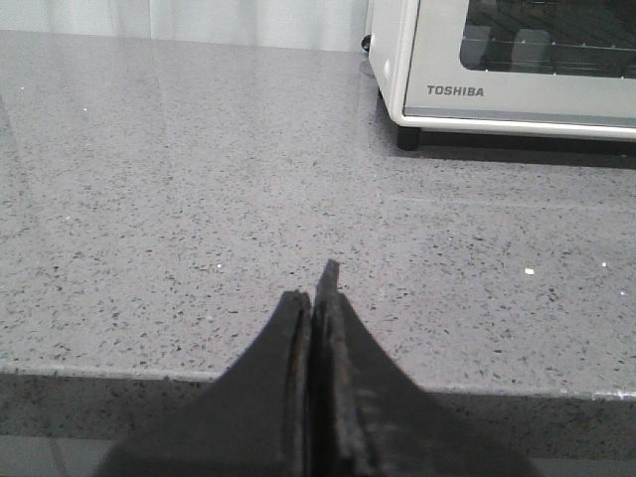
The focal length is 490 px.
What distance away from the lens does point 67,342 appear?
0.639 ft

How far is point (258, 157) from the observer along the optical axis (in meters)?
0.365

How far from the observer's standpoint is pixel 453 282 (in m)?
0.241

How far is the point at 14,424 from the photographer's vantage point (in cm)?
18.9

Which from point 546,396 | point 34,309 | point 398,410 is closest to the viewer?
point 398,410

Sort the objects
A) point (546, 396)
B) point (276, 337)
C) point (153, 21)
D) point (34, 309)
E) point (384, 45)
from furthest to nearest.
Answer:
point (153, 21) > point (384, 45) > point (34, 309) > point (546, 396) > point (276, 337)

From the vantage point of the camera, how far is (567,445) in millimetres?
192

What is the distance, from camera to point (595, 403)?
0.186 meters

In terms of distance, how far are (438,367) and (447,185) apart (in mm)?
172

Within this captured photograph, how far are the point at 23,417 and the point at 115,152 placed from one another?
0.214 metres

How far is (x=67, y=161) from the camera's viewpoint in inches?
13.41

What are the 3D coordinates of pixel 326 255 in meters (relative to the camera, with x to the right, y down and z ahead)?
(0.004, 0.021, 0.255)

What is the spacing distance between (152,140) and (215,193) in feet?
0.352

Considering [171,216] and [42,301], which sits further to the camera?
[171,216]

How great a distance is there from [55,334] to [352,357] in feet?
0.528

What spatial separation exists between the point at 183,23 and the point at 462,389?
679 mm

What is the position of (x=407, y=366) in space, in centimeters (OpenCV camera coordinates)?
(3.5, 5.9, 19.3)

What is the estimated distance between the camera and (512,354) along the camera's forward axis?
0.661ft

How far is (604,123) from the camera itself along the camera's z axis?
0.350 metres

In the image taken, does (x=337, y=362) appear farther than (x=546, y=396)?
No

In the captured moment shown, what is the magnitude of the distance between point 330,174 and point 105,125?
0.651 ft

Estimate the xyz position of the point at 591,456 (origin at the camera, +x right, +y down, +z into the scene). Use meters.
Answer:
(0.108, 0.095, 0.193)

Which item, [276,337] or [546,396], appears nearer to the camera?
[276,337]
